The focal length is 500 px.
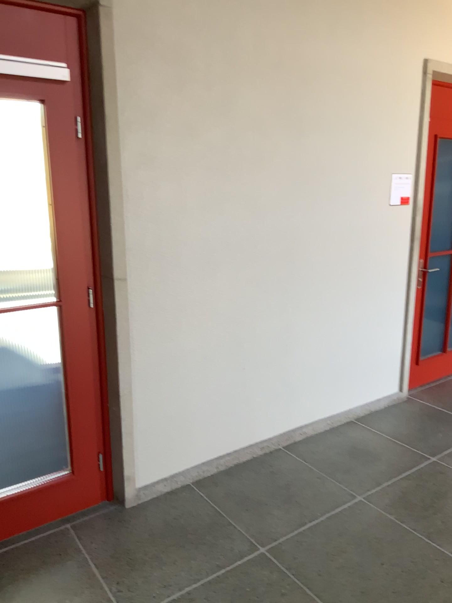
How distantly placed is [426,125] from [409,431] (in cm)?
214

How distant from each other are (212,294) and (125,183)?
0.78 m

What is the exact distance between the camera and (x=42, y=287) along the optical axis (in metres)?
2.28

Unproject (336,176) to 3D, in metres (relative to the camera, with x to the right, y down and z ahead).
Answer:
(0.71, -0.75, 3.14)

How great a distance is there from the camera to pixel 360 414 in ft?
11.8

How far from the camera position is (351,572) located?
7.05ft

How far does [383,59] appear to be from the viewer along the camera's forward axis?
3.20 metres

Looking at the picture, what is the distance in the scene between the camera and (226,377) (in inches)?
114

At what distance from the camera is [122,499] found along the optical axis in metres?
2.60

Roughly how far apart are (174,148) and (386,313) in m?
2.08

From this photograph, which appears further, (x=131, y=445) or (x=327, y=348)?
(x=327, y=348)

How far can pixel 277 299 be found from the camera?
3.03 metres

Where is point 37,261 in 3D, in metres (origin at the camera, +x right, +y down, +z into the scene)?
(-0.85, -0.15, 2.25)

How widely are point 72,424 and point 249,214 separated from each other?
145 centimetres

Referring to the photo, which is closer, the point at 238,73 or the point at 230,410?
the point at 238,73

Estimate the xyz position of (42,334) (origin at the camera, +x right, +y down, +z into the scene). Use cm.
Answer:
(-86, 19, 233)

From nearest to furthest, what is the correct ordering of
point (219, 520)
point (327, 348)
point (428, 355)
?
1. point (219, 520)
2. point (327, 348)
3. point (428, 355)

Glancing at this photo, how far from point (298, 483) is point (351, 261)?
1.47 metres

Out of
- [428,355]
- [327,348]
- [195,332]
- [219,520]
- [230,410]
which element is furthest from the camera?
[428,355]

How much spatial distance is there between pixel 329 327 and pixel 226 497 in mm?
1314

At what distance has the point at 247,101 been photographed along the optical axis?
104 inches

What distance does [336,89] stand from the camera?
300 centimetres

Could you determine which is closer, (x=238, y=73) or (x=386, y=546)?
(x=386, y=546)
